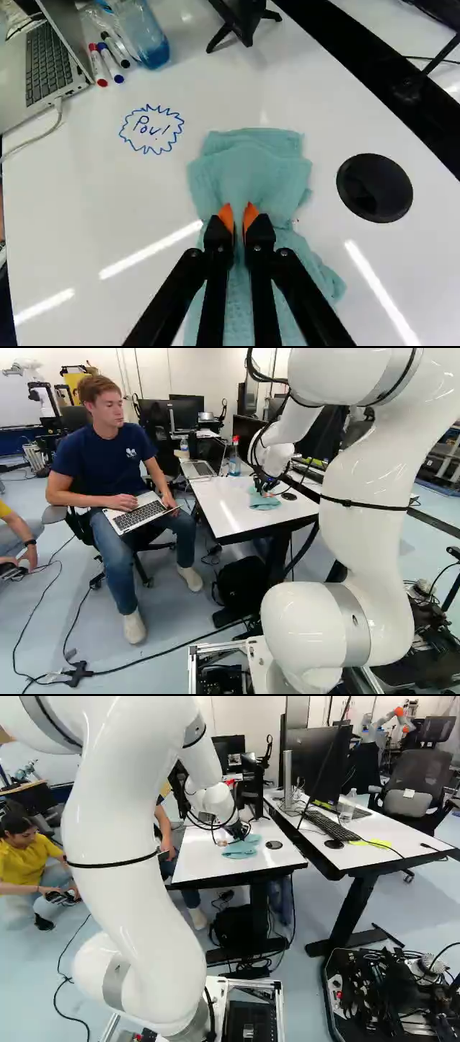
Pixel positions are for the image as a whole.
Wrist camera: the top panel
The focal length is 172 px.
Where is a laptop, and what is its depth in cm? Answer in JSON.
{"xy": [49, 63], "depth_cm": 33.7}
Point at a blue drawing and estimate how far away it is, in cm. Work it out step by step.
Location: (151, 130)
Endpoints: (142, 153), (161, 106)
Apparent size = √((161 − 142)² + (153 − 106)²) = 51 px
Real size ≈ 8.7 cm
Depth = focal length × real size ÷ apparent size = 172 × 8.7 ÷ 51 = 29.3 cm
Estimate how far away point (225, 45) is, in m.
0.318
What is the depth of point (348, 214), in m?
0.209
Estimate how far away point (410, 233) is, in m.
0.195
